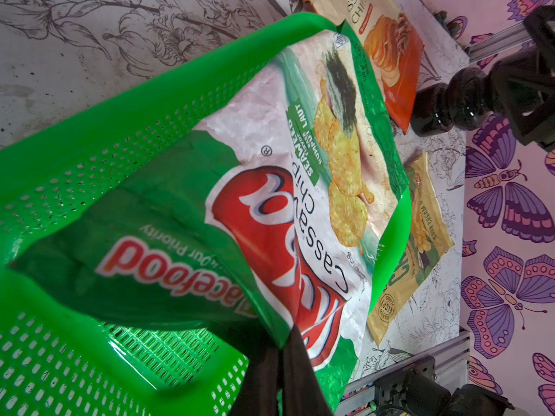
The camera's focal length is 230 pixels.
Is the surface at x=38, y=39 more distant from the camera than 140mm? yes
Next, the distance between the surface at x=38, y=39 and the surface at x=312, y=82. approx. 222mm
Which one's further back, the surface at x=472, y=161 or the surface at x=312, y=82? the surface at x=472, y=161
Report the depth value at the surface at x=355, y=403. approx. 383mm
Figure out whether the surface at x=216, y=119 or the surface at x=81, y=33 is nearer the camera. the surface at x=216, y=119
